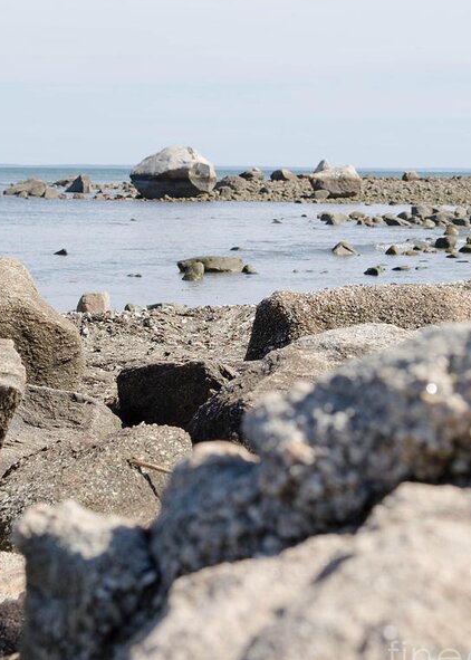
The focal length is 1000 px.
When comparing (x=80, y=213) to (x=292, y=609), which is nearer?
(x=292, y=609)

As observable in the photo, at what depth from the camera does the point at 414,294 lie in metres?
7.62

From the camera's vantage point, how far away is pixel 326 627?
1368mm

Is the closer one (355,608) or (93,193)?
(355,608)

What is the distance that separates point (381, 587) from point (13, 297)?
6805 millimetres

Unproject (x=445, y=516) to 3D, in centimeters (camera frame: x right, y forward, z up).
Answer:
(32, 153, -29)

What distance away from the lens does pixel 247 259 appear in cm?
2459

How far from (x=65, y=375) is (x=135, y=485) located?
336 centimetres

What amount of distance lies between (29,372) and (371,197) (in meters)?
45.8

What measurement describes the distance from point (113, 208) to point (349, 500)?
44209 mm

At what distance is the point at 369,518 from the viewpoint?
1.60m

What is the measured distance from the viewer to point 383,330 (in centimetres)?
585

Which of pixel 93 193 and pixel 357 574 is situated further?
pixel 93 193

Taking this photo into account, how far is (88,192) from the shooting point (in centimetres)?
5976

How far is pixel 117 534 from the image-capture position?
6.10 ft

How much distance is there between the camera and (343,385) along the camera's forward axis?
1781mm

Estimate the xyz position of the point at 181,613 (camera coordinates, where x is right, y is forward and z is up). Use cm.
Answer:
(-8, 152, -43)

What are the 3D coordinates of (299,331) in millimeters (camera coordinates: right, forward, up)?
(476, 7409, -8)

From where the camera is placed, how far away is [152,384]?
730 cm

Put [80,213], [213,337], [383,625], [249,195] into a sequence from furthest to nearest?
1. [249,195]
2. [80,213]
3. [213,337]
4. [383,625]

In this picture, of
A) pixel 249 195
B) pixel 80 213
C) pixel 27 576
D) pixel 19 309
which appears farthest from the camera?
pixel 249 195

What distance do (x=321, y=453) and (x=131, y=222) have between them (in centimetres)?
3524

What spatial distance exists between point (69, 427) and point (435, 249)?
67.7 feet
